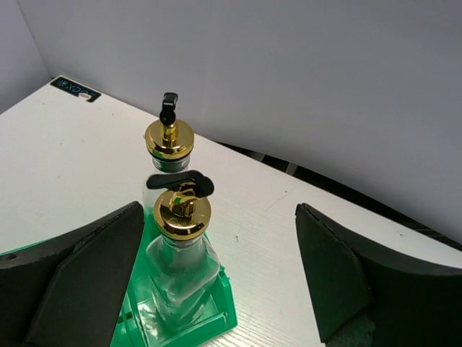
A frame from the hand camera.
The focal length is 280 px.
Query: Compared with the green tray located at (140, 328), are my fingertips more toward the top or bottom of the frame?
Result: top
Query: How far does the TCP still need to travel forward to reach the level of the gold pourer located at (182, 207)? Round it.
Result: around 2 centimeters
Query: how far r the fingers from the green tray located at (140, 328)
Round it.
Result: around 23 centimeters
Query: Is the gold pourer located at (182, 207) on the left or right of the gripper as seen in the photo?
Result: left
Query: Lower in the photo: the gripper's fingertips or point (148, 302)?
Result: point (148, 302)
